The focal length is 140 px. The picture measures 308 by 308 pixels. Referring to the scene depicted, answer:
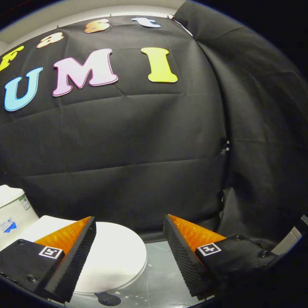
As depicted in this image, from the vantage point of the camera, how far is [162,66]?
0.667 meters

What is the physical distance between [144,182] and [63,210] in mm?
529

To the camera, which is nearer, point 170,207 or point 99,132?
point 99,132

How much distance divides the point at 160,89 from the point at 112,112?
0.296 metres

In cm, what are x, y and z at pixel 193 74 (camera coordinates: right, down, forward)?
(27.2, -56.2, 70.8)

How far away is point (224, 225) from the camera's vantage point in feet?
2.472

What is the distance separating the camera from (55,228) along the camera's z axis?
341 mm

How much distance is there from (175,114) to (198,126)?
0.151 m

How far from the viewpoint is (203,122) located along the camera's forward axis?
2.457 ft

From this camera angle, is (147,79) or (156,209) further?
(156,209)

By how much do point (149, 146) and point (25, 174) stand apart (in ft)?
2.484

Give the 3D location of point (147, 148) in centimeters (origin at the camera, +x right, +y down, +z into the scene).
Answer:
(-3.2, -3.1, 70.3)

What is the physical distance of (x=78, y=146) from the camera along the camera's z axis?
0.628 m

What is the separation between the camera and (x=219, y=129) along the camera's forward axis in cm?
77.6

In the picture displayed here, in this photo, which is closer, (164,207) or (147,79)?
(147,79)

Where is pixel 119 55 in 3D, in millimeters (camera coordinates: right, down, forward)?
(-162, -661, 604)

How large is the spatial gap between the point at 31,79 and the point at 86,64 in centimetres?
39.0

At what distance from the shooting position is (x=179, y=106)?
0.712 m

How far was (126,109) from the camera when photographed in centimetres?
65.9

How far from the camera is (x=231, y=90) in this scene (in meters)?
0.655

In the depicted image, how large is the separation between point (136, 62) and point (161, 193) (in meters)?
0.865
